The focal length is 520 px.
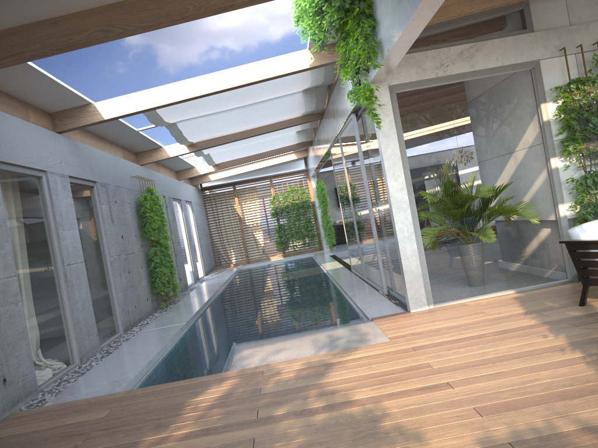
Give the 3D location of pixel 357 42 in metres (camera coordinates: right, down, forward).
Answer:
(0.63, -1.97, 5.60)

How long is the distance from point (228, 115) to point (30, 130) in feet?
13.6

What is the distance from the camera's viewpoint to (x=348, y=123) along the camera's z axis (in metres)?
8.11

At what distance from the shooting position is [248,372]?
4.77 meters

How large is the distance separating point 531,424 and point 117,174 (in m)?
8.27

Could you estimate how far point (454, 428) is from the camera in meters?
2.90

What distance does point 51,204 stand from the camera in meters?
6.53

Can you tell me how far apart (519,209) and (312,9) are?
3.32m

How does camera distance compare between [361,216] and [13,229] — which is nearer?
[13,229]

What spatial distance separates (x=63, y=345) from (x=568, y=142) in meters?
6.42

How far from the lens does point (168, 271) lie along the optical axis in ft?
34.9

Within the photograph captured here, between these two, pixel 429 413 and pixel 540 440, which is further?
pixel 429 413

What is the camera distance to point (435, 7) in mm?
3925

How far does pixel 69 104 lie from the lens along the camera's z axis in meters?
7.02

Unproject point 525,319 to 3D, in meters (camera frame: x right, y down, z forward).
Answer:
(2.12, 0.90, 4.86)

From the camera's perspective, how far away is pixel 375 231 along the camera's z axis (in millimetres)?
7628

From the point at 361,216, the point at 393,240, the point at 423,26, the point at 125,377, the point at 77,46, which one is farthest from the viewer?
the point at 361,216

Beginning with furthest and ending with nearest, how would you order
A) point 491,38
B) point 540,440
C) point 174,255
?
point 174,255
point 491,38
point 540,440

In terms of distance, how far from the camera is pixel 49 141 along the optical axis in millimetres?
6746

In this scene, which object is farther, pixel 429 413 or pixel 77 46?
pixel 77 46

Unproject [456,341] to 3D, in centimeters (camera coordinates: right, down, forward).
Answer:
(139, 104, 456)

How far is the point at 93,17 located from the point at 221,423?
142 inches

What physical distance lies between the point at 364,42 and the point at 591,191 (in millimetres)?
3170
